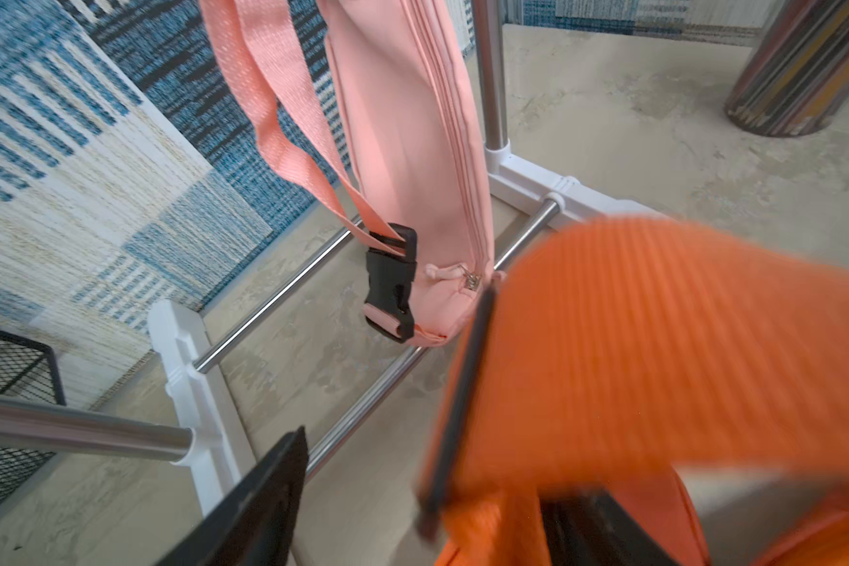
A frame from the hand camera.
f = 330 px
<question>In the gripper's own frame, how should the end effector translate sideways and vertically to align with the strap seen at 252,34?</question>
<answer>3 inches left / 4 inches up</answer>
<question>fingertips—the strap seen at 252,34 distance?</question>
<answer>7 inches</answer>
